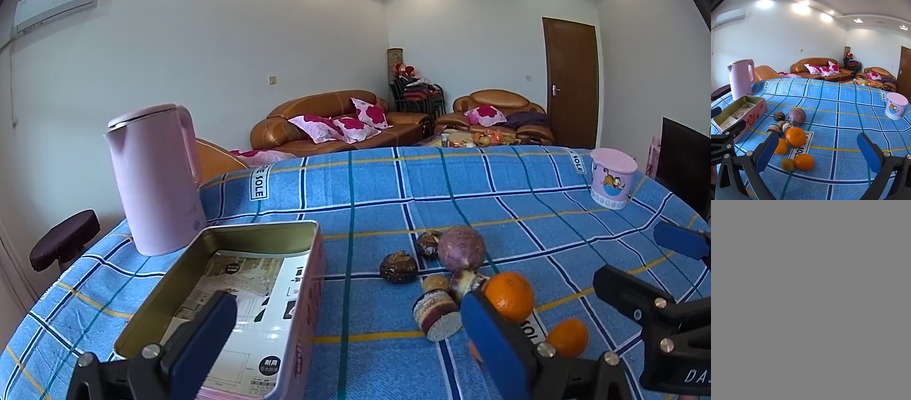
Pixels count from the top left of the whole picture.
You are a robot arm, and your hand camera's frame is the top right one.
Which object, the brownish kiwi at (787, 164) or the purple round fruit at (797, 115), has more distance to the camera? The purple round fruit
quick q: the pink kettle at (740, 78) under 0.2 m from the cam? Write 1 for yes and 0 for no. 0
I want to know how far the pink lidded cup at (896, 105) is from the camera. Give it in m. 0.243 m
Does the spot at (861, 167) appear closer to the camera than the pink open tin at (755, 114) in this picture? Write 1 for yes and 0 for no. 1
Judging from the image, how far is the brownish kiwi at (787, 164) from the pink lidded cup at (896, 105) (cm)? 38.5 cm
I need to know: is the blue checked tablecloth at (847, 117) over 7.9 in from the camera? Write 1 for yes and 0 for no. 1
